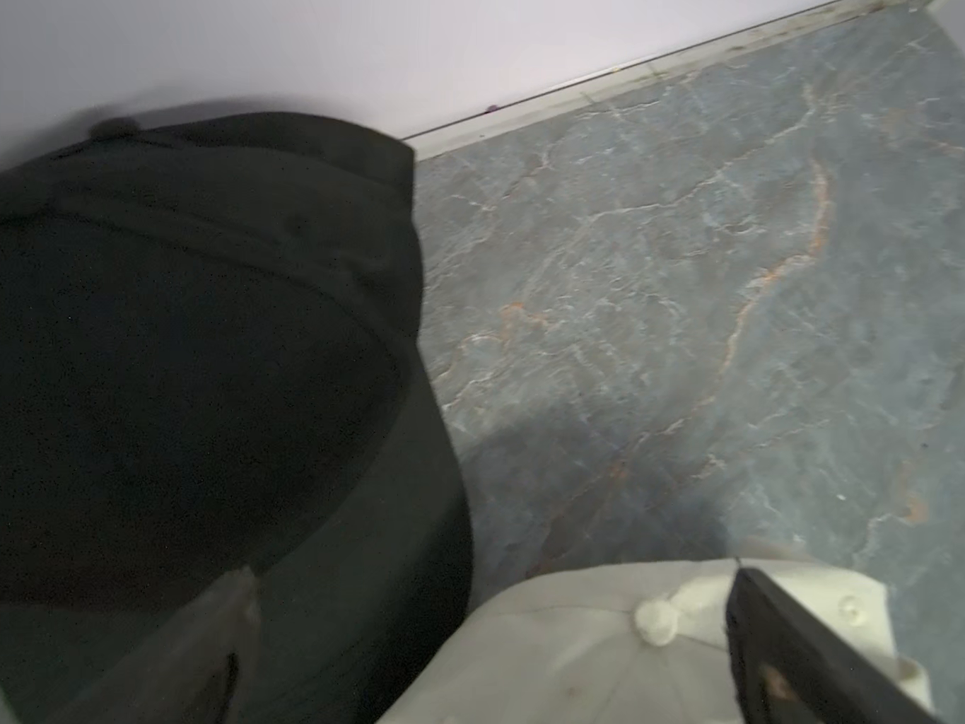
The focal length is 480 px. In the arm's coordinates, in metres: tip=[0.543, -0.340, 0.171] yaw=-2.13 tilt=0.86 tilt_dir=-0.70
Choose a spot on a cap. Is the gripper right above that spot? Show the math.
Cap: at (586, 664)
Going straight down, the gripper lands at: (436, 560)
Gap right in the picture ≈ 0.045 m
Gap up in the picture ≈ -0.027 m
Picture right, in the arm's axes = (cos(yaw), sin(yaw)) = (cos(-2.13), sin(-2.13)) = (-0.531, -0.848)
Picture up, in the arm's axes = (-sin(yaw), cos(yaw)) = (0.848, -0.531)
Move = gap right × picture right + gap up × picture up = 0.045 × (-0.531, -0.848) + (-0.027) × (0.848, -0.531) = (-0.047, -0.024) m
New position = tip + move = (0.543, -0.340) + (-0.047, -0.024) = (0.496, -0.364) m
Length of the move = √((-0.047)² + (-0.024)²) = 0.053 m
Lined up (within 0.02 m)? 0.053 ≥ 0.02, so no
